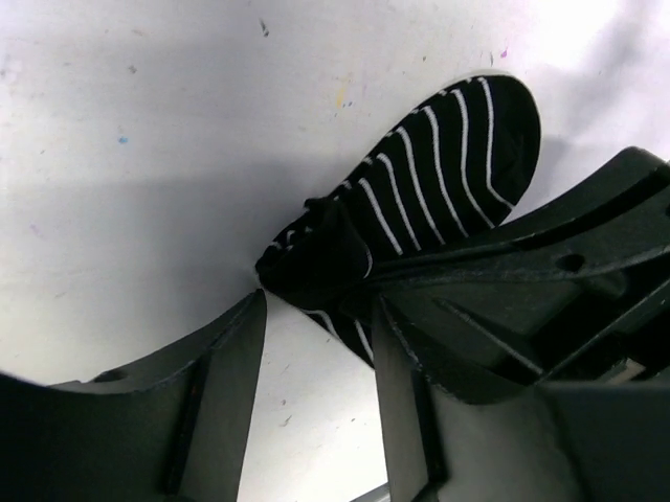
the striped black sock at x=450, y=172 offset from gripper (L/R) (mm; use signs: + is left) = -52
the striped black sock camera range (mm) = 164
